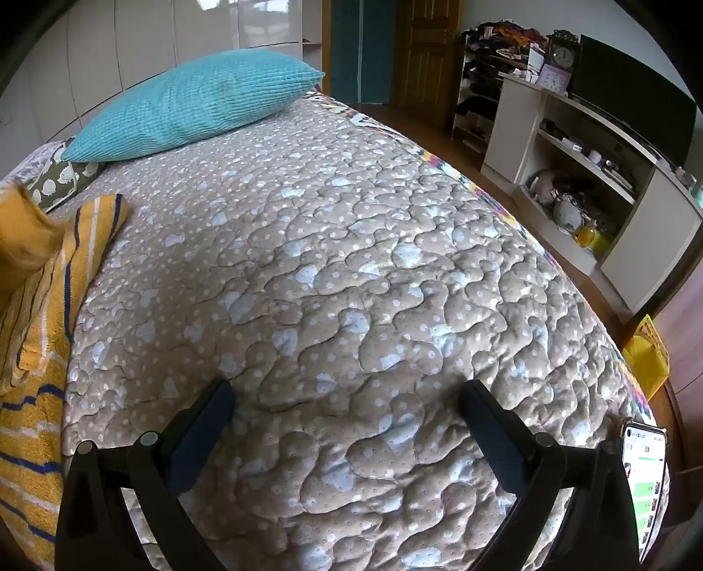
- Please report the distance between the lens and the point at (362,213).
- 17.3 centimetres
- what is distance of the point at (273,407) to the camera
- 9.9 centimetres
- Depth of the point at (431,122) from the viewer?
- 189.7 centimetres
